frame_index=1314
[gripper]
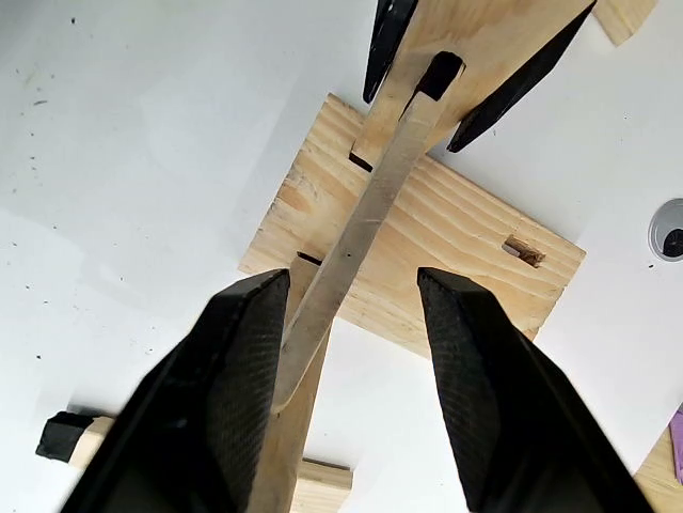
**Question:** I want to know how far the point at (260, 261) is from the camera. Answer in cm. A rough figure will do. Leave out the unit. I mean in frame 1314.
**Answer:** 22

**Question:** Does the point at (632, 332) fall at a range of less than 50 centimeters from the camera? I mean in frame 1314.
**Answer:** Yes.

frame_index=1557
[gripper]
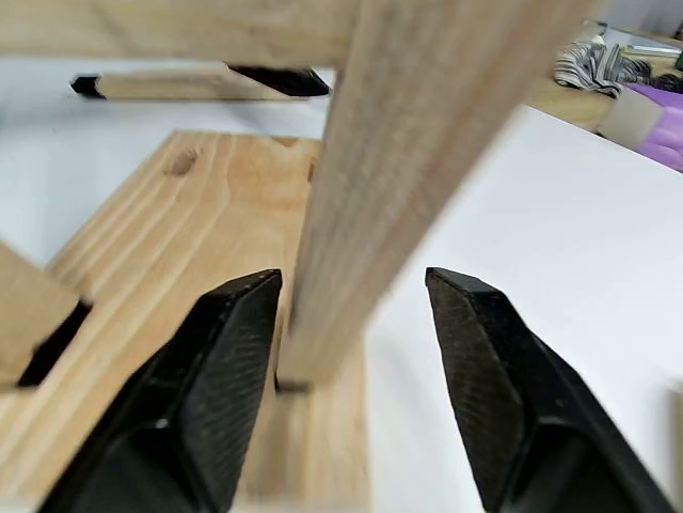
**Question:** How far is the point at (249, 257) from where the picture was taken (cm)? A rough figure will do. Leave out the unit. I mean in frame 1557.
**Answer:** 17

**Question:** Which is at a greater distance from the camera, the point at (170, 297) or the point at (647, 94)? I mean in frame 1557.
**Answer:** point at (647, 94)

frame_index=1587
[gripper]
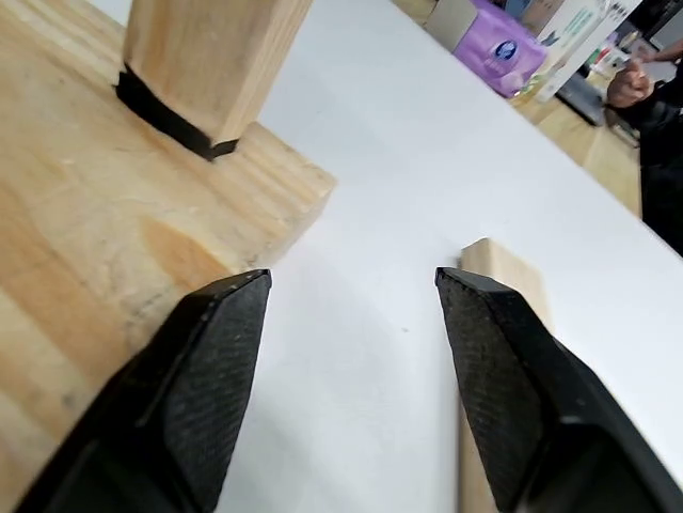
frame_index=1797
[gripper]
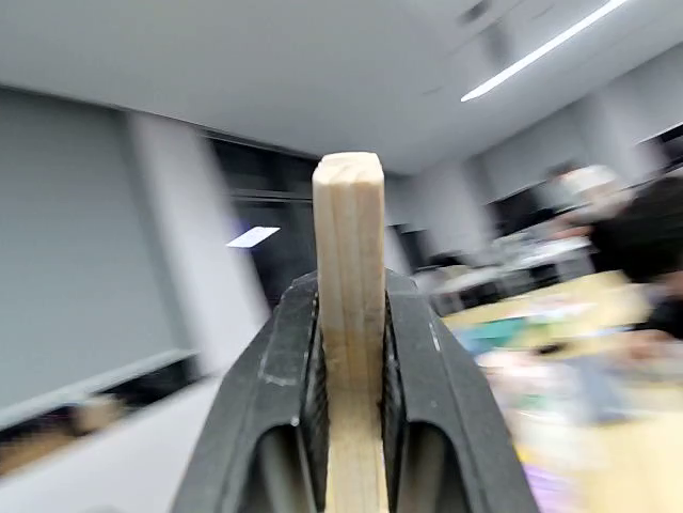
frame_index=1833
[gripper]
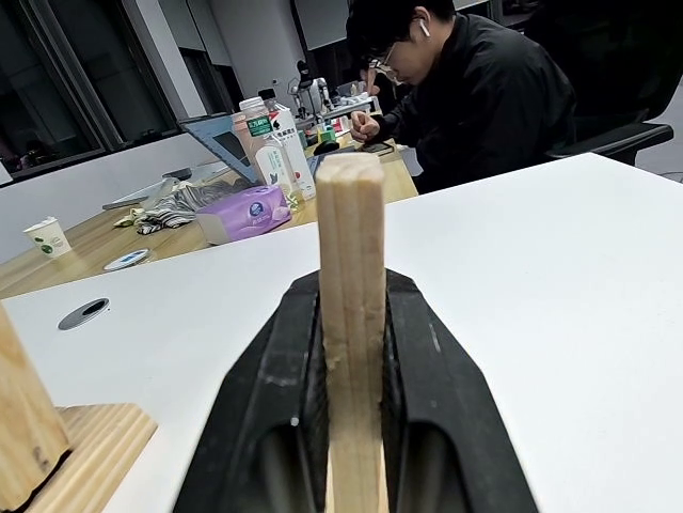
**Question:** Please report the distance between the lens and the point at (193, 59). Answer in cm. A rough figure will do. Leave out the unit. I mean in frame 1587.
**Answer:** 10

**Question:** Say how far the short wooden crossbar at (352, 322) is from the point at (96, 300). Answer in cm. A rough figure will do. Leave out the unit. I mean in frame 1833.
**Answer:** 50

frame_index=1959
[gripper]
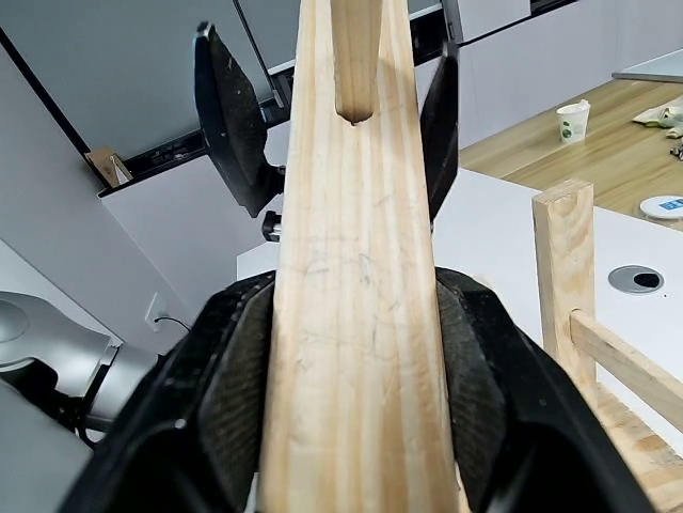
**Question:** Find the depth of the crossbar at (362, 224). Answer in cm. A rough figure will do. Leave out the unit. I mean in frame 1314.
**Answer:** 11

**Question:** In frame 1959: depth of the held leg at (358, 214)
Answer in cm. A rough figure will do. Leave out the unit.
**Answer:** 9

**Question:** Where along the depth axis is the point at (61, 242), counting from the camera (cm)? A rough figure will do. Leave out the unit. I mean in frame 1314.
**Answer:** 23

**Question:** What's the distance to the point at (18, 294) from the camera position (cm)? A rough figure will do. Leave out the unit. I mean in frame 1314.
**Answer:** 23

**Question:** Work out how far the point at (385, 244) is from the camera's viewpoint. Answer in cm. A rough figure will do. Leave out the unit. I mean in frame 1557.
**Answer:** 7

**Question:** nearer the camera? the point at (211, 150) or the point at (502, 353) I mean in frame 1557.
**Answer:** point at (502, 353)

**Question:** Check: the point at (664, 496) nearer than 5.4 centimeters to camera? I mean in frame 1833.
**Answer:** No.

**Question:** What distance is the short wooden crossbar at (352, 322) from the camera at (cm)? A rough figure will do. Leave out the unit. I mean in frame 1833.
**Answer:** 7

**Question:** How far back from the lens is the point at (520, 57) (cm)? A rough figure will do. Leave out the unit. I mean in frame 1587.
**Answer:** 39

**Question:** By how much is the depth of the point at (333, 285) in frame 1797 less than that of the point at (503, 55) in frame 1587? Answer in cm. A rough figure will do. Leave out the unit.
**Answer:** 31

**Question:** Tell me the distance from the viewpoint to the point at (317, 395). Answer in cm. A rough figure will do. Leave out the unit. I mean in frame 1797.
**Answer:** 6

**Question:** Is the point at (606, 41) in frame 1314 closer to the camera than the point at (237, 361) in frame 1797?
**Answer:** No.

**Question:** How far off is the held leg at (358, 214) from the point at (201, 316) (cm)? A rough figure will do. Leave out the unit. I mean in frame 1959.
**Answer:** 5

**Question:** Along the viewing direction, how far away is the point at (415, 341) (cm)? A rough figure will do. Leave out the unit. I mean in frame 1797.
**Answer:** 7

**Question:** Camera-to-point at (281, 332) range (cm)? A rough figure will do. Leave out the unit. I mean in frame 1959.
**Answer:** 8

